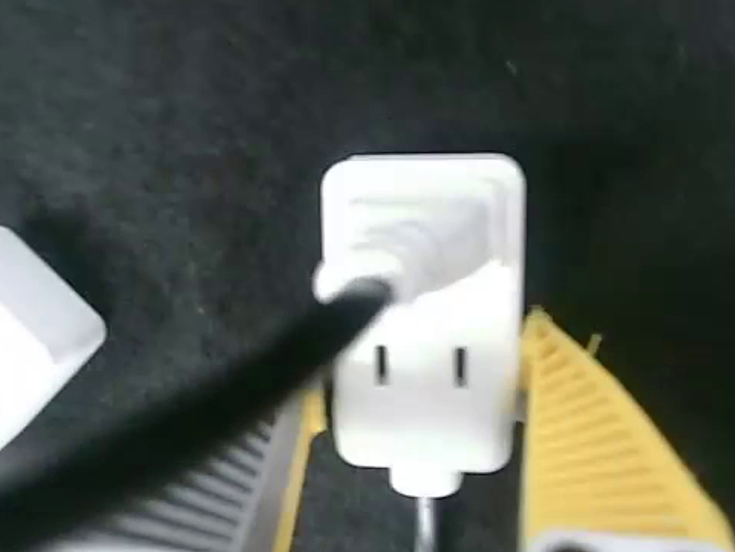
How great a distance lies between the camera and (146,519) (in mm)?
82

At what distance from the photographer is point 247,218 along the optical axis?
0.424ft

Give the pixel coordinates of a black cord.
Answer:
(135, 442)

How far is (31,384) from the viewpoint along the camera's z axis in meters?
0.125

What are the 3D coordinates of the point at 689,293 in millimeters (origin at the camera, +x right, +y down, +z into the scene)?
(56, 3, 121)

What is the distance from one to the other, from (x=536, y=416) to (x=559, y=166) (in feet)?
0.144

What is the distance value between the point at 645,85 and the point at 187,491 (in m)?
0.094

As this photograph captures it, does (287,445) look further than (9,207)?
No

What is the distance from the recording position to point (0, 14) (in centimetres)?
12.8

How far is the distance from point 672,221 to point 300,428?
7.1 centimetres

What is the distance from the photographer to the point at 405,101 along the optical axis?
0.121 meters

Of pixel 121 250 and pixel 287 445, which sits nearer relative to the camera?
pixel 287 445

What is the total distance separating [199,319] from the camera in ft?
0.441

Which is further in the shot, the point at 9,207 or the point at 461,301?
the point at 9,207

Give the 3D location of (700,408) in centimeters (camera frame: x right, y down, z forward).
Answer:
(5.9, 2.3, 12.5)

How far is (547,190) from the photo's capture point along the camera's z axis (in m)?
0.121

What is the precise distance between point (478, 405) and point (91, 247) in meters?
0.078

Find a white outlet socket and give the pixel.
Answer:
[424,229]

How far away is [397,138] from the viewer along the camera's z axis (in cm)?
12.3
